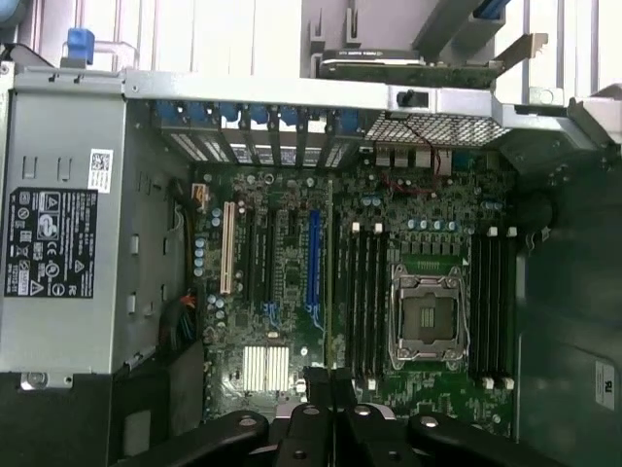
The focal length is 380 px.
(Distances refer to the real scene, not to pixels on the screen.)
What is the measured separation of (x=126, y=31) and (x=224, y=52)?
10.3 cm

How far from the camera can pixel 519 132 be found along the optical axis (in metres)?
0.298

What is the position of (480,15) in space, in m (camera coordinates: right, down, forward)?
(0.165, -0.216, 0.368)

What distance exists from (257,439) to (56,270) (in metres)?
0.189

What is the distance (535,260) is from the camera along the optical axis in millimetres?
361

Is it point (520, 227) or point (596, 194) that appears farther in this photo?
point (520, 227)

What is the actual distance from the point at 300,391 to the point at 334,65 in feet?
0.984

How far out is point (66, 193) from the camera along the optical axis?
0.224m

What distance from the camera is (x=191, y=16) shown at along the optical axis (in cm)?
39.9

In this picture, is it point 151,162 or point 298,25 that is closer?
point 151,162

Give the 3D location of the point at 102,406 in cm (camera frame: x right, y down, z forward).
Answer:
(-12.1, 9.8, 22.1)

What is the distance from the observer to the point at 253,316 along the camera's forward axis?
371 millimetres

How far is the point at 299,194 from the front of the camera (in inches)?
14.94

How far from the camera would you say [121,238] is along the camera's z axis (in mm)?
231

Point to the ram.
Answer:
[330, 282]

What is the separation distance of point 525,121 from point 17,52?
1.057 feet

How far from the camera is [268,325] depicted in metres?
0.372

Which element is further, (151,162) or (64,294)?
(151,162)
